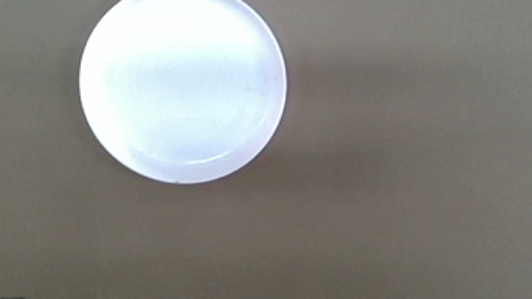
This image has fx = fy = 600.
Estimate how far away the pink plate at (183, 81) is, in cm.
53.9
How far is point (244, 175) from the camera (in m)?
0.579
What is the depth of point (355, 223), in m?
0.593
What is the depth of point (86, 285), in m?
0.602
